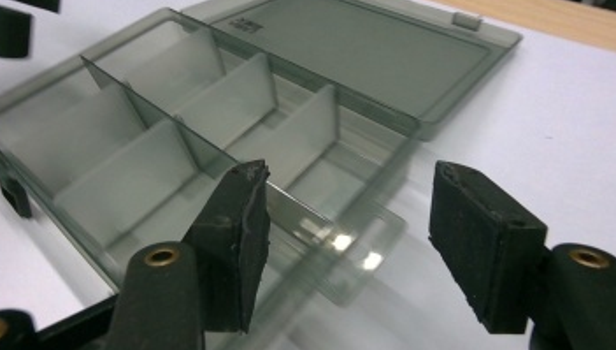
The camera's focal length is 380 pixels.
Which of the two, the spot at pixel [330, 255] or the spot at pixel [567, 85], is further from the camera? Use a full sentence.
Between the spot at pixel [330, 255] and the spot at pixel [567, 85], the one lying at greater depth is the spot at pixel [567, 85].
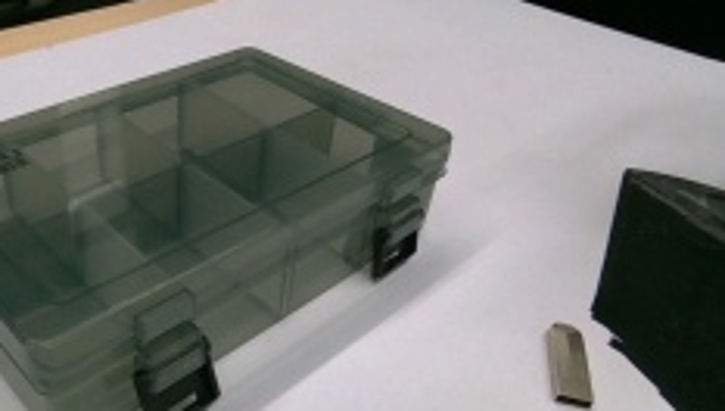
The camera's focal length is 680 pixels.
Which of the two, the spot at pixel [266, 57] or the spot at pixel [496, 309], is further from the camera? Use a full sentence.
Between the spot at pixel [266, 57] and the spot at pixel [496, 309], the one lying at greater depth is the spot at pixel [266, 57].
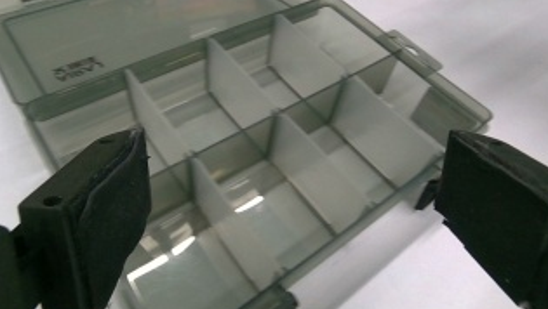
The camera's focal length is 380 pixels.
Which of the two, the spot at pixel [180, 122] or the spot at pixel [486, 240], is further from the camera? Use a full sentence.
Between the spot at pixel [180, 122] and the spot at pixel [486, 240], the one lying at greater depth is the spot at pixel [180, 122].
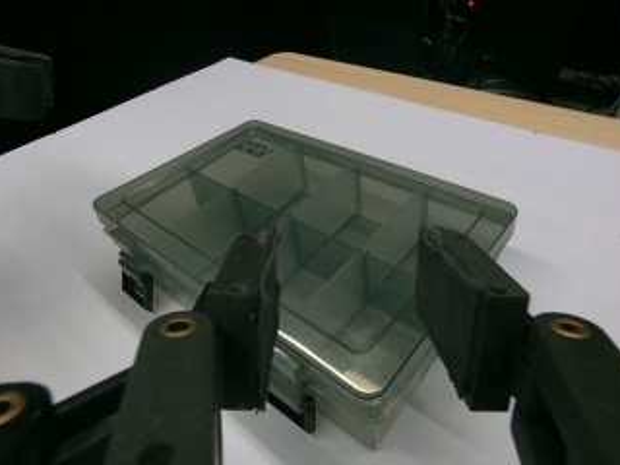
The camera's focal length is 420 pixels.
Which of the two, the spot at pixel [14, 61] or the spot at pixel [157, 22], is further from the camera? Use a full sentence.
Between the spot at pixel [14, 61] and the spot at pixel [157, 22], the one lying at greater depth is the spot at pixel [157, 22].
